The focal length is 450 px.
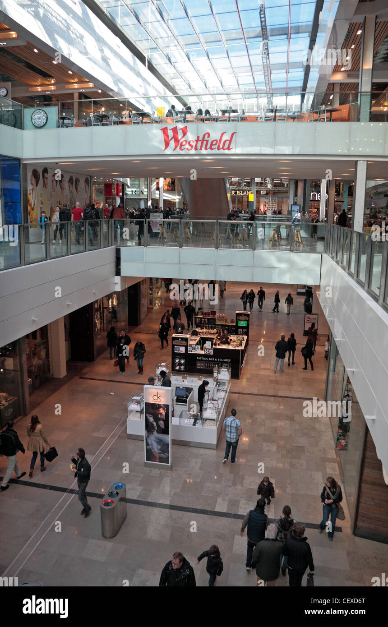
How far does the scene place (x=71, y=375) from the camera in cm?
1598

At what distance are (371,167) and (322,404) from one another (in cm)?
844

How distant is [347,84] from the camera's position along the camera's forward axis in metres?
24.0

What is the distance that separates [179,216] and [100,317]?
25.1ft

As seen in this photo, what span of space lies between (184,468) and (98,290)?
7199 mm

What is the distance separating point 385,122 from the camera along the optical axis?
1366cm

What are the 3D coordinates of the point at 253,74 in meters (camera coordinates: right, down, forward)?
(3.35, -13.38, 25.19)

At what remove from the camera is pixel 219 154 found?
48.3 ft

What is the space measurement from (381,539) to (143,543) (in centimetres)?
424

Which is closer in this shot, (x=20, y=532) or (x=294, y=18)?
(x=20, y=532)

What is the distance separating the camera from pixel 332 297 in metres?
10.7

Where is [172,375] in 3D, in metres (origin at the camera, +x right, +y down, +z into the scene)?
(-0.75, 2.11, 15.41)

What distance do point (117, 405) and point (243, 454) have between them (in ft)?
14.5

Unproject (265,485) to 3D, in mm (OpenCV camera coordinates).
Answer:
(1310, 3164, 8289)

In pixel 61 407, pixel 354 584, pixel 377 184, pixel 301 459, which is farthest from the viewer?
pixel 377 184

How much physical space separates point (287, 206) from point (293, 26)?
46058 mm

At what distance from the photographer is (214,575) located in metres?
6.58

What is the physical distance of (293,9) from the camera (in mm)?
15562

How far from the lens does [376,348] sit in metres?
5.32

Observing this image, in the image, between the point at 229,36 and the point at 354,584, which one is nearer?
the point at 354,584

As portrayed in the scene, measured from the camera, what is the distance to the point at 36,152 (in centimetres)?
1574

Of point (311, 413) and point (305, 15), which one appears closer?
point (311, 413)

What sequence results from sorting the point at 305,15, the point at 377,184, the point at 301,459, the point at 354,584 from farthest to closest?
the point at 377,184 → the point at 305,15 → the point at 301,459 → the point at 354,584
